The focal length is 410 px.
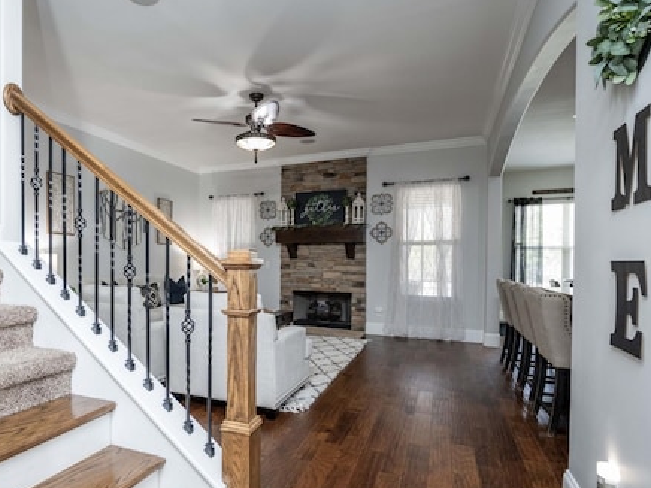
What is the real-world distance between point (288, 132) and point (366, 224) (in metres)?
2.75

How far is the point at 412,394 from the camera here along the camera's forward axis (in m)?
3.59

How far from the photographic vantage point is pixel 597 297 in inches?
67.5

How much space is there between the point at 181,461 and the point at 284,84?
3.70 m

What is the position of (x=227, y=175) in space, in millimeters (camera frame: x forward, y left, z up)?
(7480, 1849, 1253)

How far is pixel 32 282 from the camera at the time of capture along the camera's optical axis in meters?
1.72

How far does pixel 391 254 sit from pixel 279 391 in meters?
3.88

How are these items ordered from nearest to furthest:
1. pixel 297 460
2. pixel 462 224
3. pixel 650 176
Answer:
pixel 650 176 < pixel 297 460 < pixel 462 224

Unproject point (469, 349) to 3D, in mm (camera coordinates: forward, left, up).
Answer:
(5516, -1879, -1428)

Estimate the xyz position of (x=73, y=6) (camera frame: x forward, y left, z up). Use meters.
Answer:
(2.92, 1.85, 1.73)

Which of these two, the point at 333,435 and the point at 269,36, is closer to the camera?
the point at 333,435

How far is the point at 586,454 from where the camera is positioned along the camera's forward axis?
70.0 inches

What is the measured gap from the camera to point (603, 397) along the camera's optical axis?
1.62 m

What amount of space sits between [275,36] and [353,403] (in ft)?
10.0

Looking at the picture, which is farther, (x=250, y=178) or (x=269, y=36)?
(x=250, y=178)

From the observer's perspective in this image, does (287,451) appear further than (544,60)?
No

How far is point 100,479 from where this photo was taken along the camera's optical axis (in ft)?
4.20

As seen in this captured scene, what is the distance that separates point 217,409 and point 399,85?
140 inches

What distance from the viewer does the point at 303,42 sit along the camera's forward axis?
349 centimetres

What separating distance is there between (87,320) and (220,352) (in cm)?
140

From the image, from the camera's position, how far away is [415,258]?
6.40 meters

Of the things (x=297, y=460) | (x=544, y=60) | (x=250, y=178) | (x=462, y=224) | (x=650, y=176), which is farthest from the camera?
(x=250, y=178)

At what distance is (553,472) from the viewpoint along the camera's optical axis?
7.65 ft
